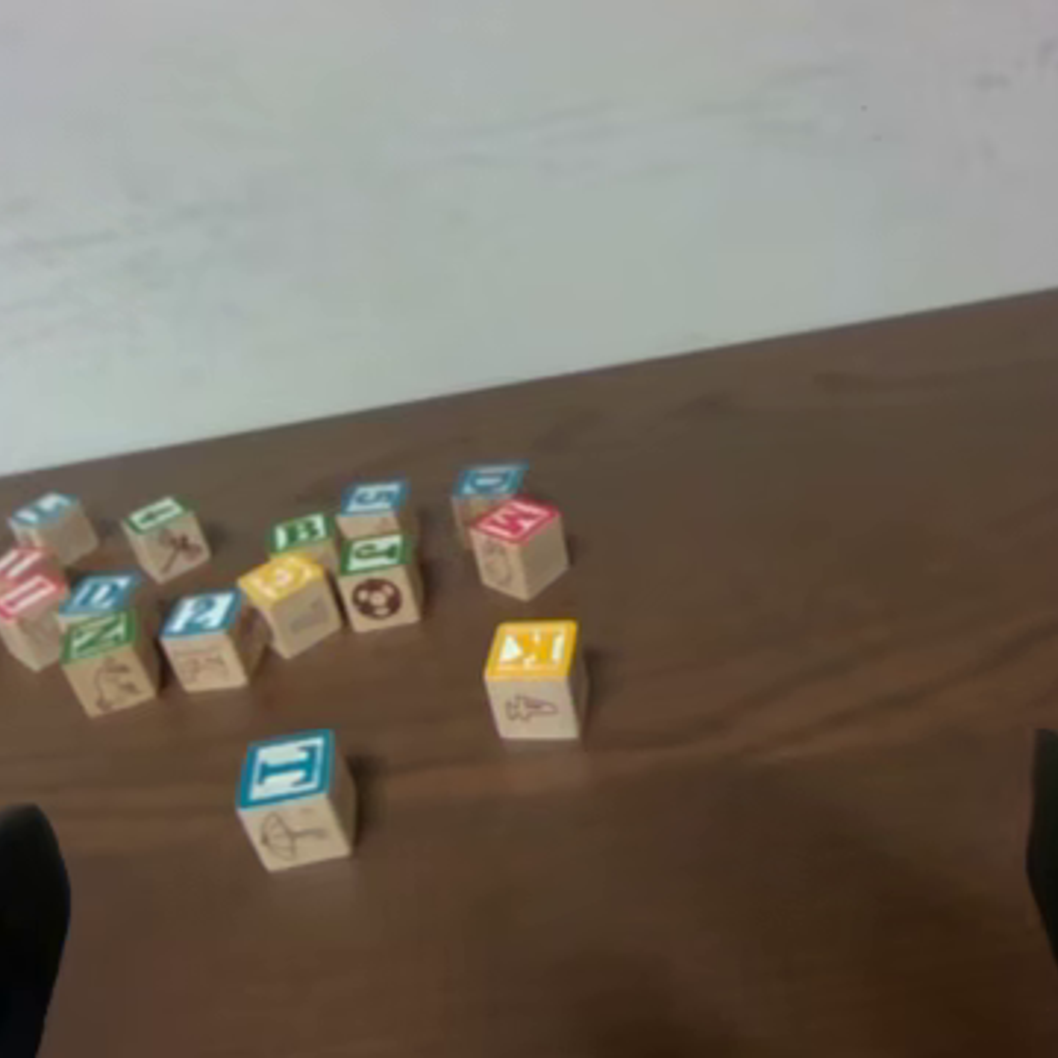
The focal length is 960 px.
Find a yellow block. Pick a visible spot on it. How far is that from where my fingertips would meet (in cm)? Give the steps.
Where the fingertips would meet: at (517, 875), depth ≈ 9.5 cm
Yellow block: at (536, 680), depth ≈ 33.1 cm
Ahead = object depth - fingertip depth = 33.1 - 9.5 = 23.6 cm
Right of the fingertips ≈ 0.6 cm
Down from the fingertips ≈ 1.9 cm
Total distance = √(ahead² + right² + down²) = √(23.6² + 0.6² + 1.9²) = 23.7 cm
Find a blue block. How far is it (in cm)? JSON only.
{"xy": [295, 783], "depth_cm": 30.5}
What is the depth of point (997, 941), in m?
0.251
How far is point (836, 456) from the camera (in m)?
0.474
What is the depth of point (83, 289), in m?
0.584
